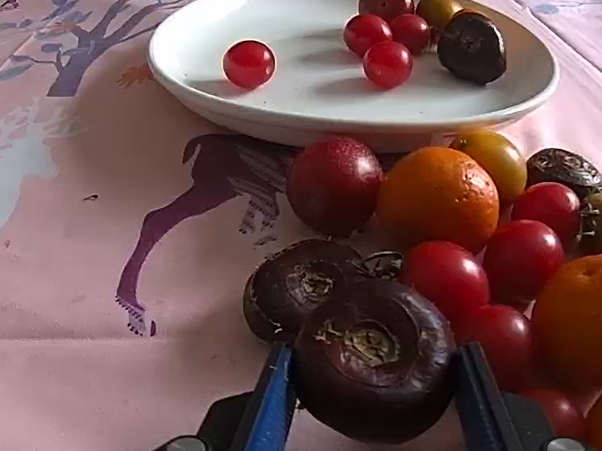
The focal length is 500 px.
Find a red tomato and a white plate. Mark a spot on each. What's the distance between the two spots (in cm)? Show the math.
Red tomato: pixel (249, 63), depth ≈ 26.3 cm
White plate: pixel (321, 92), depth ≈ 28.3 cm
Gap across the image ≈ 4.1 cm
Depth gap = 28.3 - 26.3 = 2.0 cm
Distance = √(gap across the image² + depth gap²) = √(4.1² + 2.0²) = 4.6 cm
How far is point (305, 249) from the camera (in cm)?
16.9
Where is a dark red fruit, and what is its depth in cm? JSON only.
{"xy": [374, 350], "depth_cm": 12.1}
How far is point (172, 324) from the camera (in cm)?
16.5
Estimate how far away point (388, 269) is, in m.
0.164
